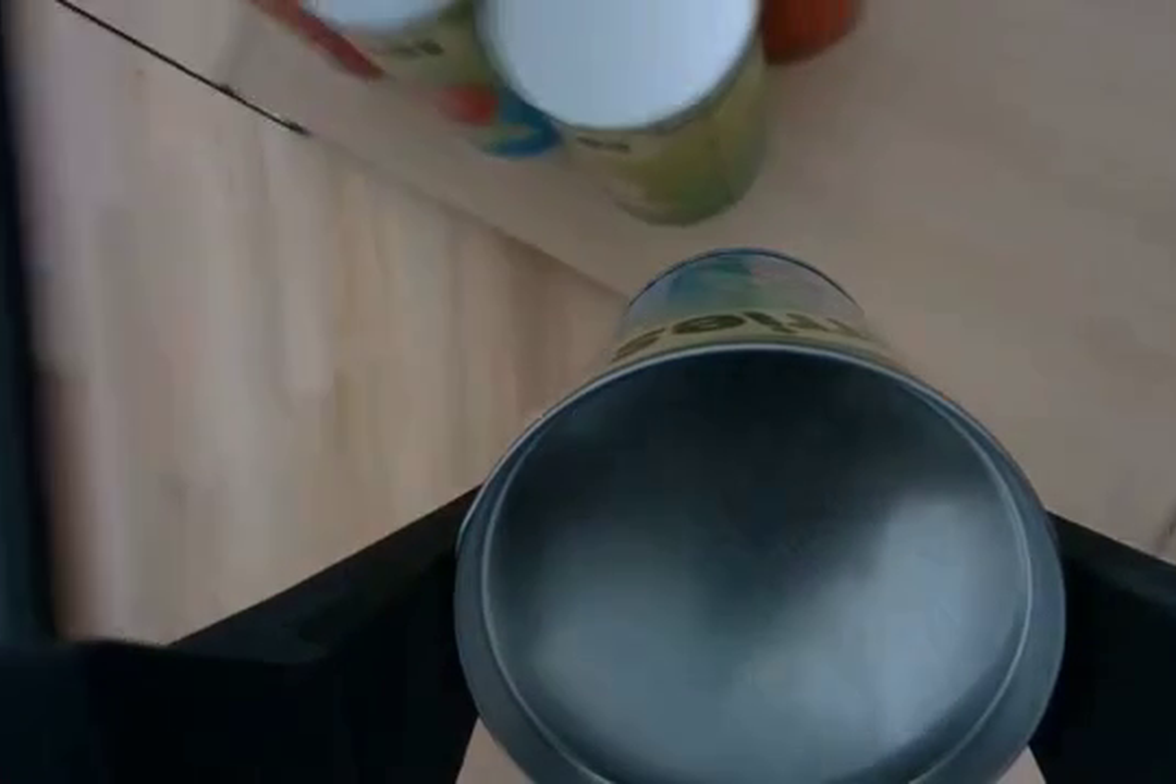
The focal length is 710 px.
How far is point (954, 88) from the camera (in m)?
0.25
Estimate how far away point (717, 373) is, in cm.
7.9
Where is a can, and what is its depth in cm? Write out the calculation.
Position in the image: (761, 584)
Edge pixels: (469, 516), (1044, 516)
Apparent size = 1044 - 469 = 575 px
Actual size ≈ 6.4 cm
Depth = focal length · actual size / apparent size = 710 · 6.4 / 575 = 7.9 cm
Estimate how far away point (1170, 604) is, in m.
0.07
